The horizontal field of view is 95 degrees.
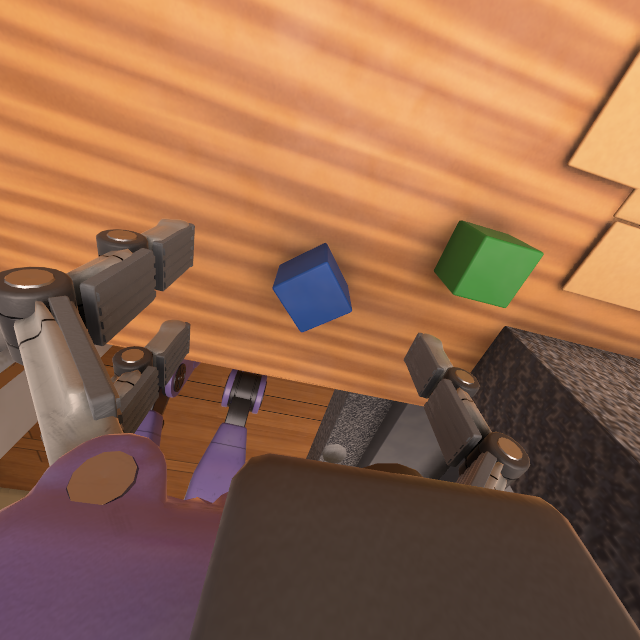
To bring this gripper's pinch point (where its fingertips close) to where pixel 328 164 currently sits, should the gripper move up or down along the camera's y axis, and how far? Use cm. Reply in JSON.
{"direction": "up", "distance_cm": 11.3}

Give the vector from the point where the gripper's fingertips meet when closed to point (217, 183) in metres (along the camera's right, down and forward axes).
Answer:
(-0.068, -0.103, 0.060)

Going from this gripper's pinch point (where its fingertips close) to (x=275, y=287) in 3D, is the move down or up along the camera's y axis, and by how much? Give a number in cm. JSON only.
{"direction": "up", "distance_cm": 2.6}

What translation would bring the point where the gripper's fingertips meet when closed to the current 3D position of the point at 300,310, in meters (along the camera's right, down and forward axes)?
(-0.008, -0.010, 0.065)

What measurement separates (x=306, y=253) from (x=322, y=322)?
0.190 ft

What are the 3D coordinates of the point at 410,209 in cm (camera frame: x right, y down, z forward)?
(6.9, -8.4, 22.3)

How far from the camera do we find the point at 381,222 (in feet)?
0.749

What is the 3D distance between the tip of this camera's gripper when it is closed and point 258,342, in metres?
0.148

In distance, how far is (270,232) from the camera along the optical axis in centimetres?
23.3

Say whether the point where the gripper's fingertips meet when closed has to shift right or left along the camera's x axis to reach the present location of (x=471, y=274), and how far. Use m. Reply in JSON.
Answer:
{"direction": "right", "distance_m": 0.112}

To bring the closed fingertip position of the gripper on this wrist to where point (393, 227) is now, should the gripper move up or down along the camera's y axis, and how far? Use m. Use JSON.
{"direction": "up", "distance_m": 0.076}

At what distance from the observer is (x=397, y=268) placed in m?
0.249

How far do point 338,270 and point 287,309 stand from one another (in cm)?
5.3

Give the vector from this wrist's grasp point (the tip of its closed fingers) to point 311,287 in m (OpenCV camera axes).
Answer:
(0.001, -0.026, 0.055)

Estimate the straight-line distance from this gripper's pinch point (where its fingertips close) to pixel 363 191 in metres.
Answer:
0.123

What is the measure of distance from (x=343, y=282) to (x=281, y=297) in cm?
5.4

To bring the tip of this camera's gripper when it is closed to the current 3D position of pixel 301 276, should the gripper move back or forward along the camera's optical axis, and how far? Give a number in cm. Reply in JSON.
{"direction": "forward", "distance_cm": 5.0}

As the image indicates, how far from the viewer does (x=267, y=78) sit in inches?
7.15

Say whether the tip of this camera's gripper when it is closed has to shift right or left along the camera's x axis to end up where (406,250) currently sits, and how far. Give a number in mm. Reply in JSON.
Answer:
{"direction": "right", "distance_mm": 78}

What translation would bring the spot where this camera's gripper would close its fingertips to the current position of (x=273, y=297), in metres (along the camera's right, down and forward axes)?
(-0.035, -0.023, 0.110)
